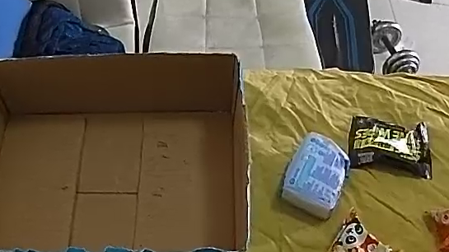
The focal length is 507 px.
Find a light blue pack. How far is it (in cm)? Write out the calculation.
Position in the image: (315, 174)
Endpoints: (290, 161), (343, 189)
Size in pixels = √((343 − 290)² + (189 − 161)²) = 60 px
Physical size ≈ 7.5 cm
Distance = focal length × physical size ÷ size in pixels = 507 × 7.5 ÷ 60 = 63.4 cm
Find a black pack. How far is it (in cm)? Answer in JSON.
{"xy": [389, 145], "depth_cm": 67.3}
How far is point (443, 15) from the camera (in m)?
2.02
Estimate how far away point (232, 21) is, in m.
1.27
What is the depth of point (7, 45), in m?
1.02
